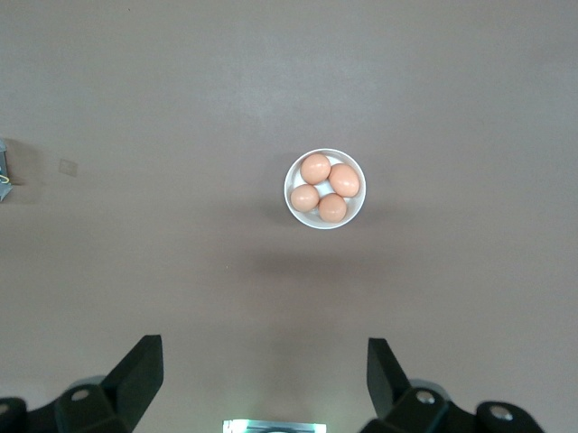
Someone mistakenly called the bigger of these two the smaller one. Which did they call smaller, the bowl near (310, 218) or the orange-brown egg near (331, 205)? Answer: The bowl.
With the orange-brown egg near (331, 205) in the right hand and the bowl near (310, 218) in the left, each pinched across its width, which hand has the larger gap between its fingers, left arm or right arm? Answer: Left arm.
